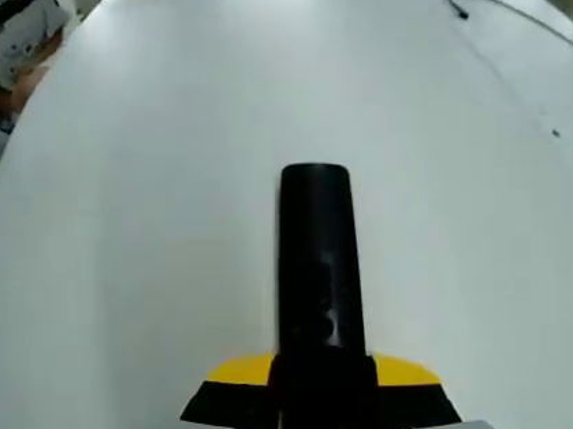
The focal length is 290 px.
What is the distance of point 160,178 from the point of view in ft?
0.576

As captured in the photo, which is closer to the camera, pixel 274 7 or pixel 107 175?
pixel 107 175

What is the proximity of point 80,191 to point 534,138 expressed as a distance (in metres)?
0.361

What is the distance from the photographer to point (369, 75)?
0.665 feet

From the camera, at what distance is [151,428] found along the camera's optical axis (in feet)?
0.363

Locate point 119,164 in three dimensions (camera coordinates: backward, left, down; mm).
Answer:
(-186, 124, -36)

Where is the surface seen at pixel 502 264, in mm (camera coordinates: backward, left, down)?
(-130, -122, 29)

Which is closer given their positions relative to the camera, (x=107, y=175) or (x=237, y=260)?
(x=237, y=260)

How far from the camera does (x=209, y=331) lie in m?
0.133

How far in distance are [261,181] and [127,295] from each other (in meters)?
0.103

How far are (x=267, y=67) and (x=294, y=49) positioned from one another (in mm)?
34

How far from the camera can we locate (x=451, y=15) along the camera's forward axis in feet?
0.853

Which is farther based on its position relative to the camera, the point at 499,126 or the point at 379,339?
the point at 499,126

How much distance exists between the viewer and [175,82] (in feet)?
0.725

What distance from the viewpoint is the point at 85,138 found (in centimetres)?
20.7

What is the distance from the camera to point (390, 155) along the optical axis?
0.167 m

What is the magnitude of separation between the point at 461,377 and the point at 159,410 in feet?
0.509
